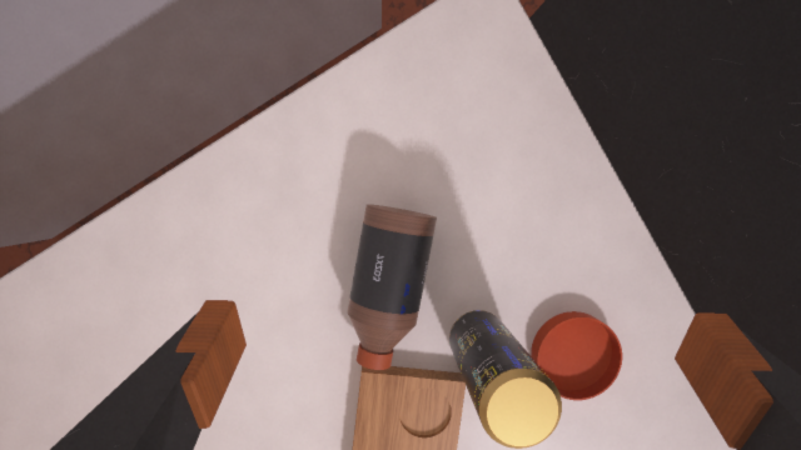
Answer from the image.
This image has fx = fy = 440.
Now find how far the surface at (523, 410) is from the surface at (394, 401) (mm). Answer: 149 millimetres
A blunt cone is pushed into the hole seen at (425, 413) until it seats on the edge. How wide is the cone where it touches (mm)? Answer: 47 millimetres
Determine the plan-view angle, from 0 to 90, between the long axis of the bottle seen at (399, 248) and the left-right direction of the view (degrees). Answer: 80 degrees
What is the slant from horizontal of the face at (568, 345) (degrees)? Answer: 0 degrees
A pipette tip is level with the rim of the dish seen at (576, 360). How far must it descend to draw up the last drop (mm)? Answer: 15 millimetres
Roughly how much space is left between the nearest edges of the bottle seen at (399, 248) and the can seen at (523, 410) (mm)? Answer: 37 millimetres
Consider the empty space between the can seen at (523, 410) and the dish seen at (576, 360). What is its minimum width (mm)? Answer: 26 millimetres
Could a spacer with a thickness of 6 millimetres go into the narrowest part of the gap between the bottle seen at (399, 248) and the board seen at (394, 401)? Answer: yes
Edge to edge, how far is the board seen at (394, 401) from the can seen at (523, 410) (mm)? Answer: 10 millimetres
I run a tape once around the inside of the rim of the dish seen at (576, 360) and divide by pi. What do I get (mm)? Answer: 74 millimetres
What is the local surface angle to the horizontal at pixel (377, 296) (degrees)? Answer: 16 degrees
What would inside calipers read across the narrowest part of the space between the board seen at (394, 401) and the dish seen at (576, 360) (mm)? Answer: 66 millimetres
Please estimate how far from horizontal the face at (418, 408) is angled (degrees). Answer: 0 degrees
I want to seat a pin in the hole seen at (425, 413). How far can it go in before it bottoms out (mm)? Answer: 4 millimetres
